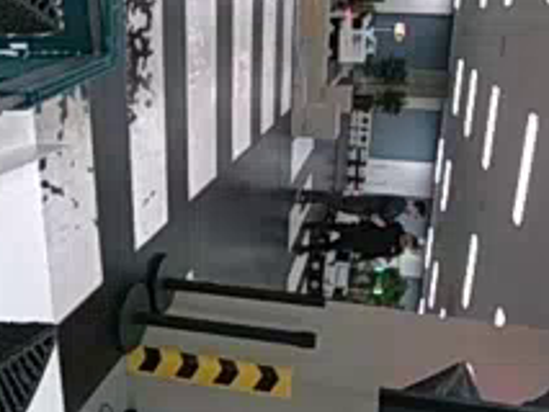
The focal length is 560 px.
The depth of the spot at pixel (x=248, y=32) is 13.8 feet.
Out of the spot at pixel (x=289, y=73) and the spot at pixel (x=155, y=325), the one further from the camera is the spot at pixel (x=289, y=73).
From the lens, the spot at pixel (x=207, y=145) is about 11.6 feet away.
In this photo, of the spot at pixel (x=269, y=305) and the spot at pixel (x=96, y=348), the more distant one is the spot at pixel (x=269, y=305).
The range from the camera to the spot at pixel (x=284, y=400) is 8.4 feet.
